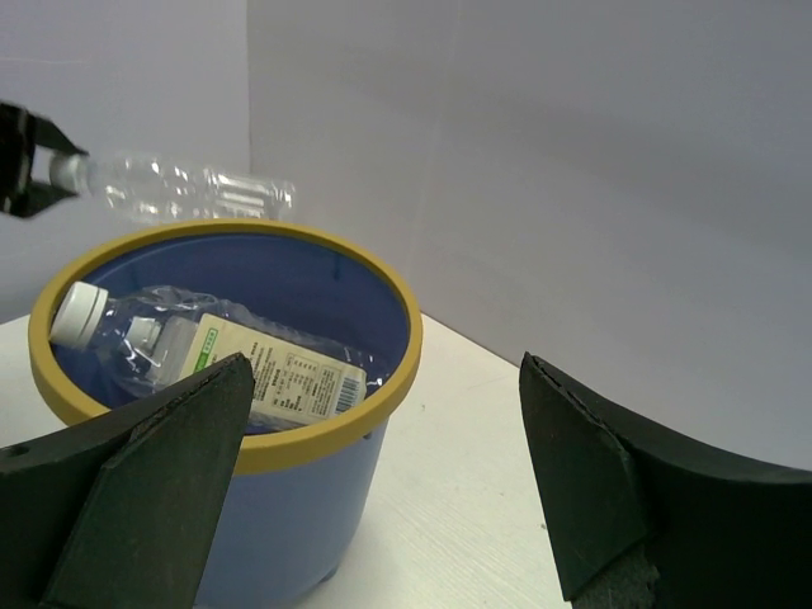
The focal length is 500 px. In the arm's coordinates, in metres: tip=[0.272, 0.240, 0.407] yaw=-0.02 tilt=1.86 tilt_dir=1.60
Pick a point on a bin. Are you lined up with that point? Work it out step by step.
Bin: at (300, 485)
Where the gripper would land if lowered straight down: below the image
Error right in the image ≈ -0.037 m
Error up in the image ≈ 0.084 m
Image right, in the arm's axes = (cos(yaw), sin(yaw)) = (cos(-0.02), sin(-0.02)) = (1.000, -0.020)
Image up, in the arm's axes = (-sin(yaw), cos(yaw)) = (0.020, 1.000)
Move = error right · image right + error up · image up = -0.037 · (1.000, -0.020) + 0.084 · (0.020, 1.000) = (-0.035, 0.085) m
New position = tip + move = (0.272, 0.240) + (-0.035, 0.085) = (0.237, 0.325) m
Distance to move = √((-0.035)² + 0.085²) = 0.092 m
Lined up (within 0.02 m)? 0.092 ≥ 0.02, so no
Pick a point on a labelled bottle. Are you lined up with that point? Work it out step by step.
Labelled bottle: at (154, 189)
Where the gripper would land if lowered straight down: below the image
Error right in the image ≈ -0.215 m
Error up in the image ≈ 0.320 m
Image right, in the arm's axes = (cos(yaw), sin(yaw)) = (cos(-0.02), sin(-0.02)) = (1.000, -0.020)
Image up, in the arm's axes = (-sin(yaw), cos(yaw)) = (0.020, 1.000)
Move = error right · image right + error up · image up = -0.215 · (1.000, -0.020) + 0.320 · (0.020, 1.000) = (-0.209, 0.324) m
New position = tip + move = (0.272, 0.240) + (-0.209, 0.324) = (0.063, 0.564) m
Distance to move = √((-0.209)² + 0.324²) = 0.386 m
Lined up (within 0.02 m)? 0.386 ≥ 0.02, so no
